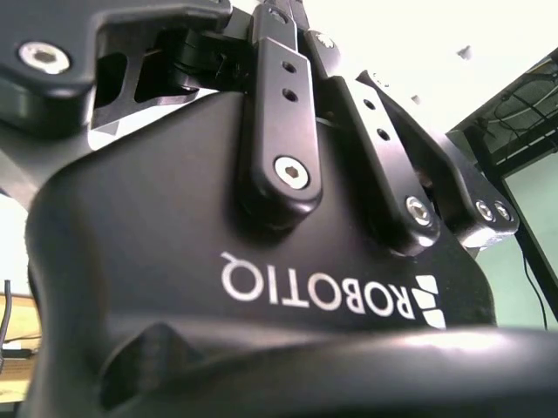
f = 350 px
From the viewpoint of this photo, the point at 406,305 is 8 cm away.
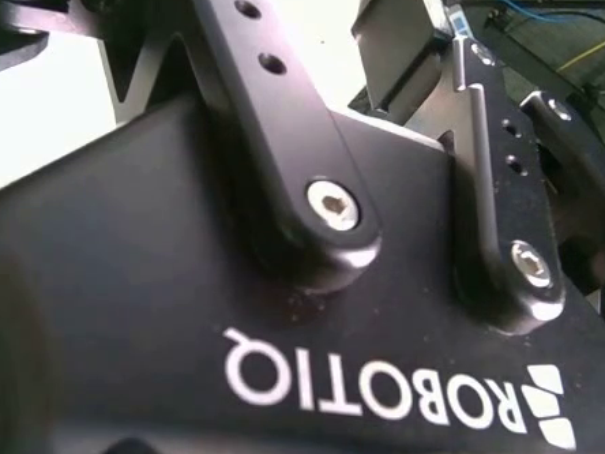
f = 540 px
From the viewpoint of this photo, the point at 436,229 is 10 cm away.
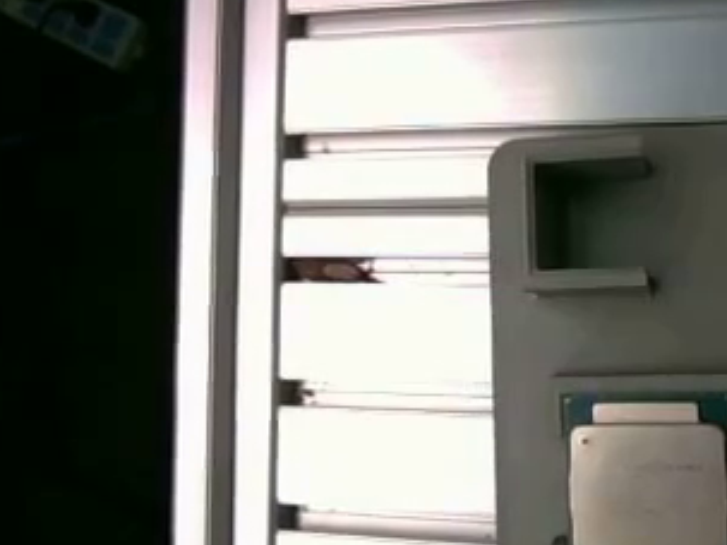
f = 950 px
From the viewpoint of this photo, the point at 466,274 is 29 cm away.
